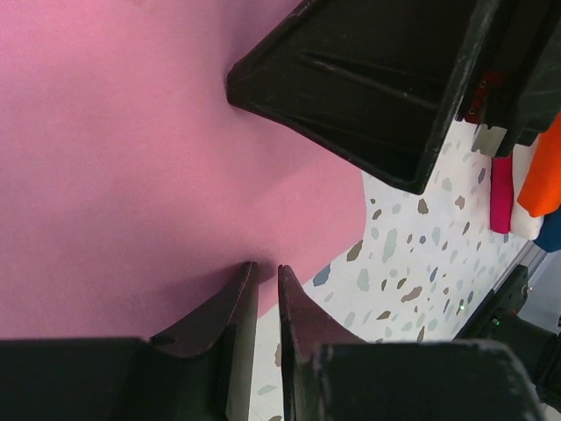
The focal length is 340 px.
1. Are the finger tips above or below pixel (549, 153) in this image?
below
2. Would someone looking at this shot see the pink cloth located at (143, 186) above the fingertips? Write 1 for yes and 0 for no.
1
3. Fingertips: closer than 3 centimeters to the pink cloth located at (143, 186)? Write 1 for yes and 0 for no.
0
